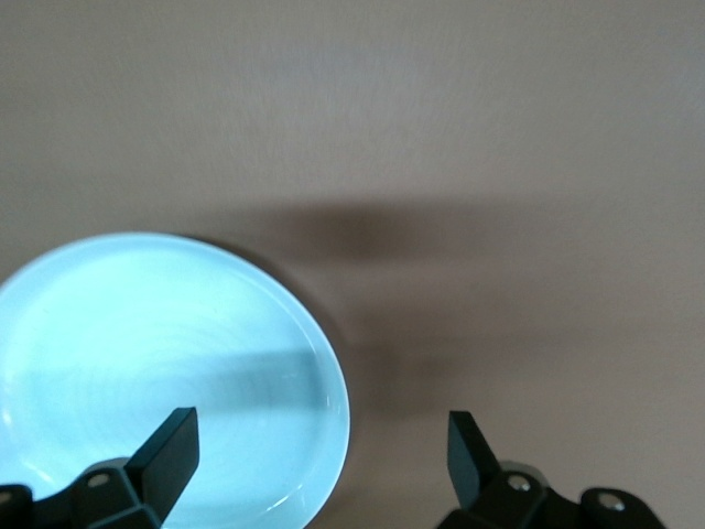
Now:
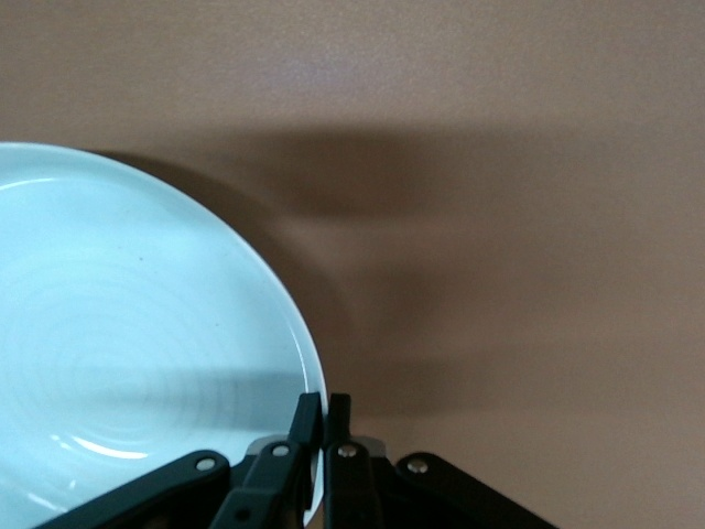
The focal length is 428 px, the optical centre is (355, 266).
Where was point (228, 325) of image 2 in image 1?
[215, 381]
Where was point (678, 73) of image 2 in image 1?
[510, 195]
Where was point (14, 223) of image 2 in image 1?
[66, 314]
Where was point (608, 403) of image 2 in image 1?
[508, 430]
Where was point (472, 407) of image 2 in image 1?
[403, 437]
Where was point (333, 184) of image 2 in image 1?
[285, 278]
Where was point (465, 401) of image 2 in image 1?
[397, 433]
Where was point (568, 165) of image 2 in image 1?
[448, 257]
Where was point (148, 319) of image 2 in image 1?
[156, 379]
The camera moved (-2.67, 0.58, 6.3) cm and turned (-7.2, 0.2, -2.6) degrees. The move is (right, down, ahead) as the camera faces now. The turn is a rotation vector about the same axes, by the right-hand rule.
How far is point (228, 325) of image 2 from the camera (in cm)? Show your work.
Same point in image 1: (215, 381)
Lens distortion: small
With the camera's turn undone = (215, 381) rotated by (7.2, -0.2, 2.6) degrees = (213, 319)
Parallax in x = 213 - 228 = -15 px
Pixels from centre = 213 - 355 = -142 px
Depth = (focal length * move right - pixels from centre * move ahead) / parallax = (428 * (-2.67) - (-142) * 6.3) / (-15) = (-1142.76 - (-894.6)) / (-15) = -248.16 / (-15) = 16.5 cm
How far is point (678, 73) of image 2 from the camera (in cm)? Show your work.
Same point in image 1: (510, 195)
Lens distortion: small
With the camera's turn undone = (510, 195) rotated by (7.2, -0.2, 2.6) degrees = (517, 146)
Parallax in x = 517 - 678 = -161 px
Pixels from centre = 517 - 355 = 162 px
Depth = (focal length * move right - pixels from centre * move ahead) / parallax = (428 * (-2.67) - 162 * 6.3) / (-161) = (-1142.76 - 1020.6) / (-161) = -2163.36 / (-161) = 13.4 cm
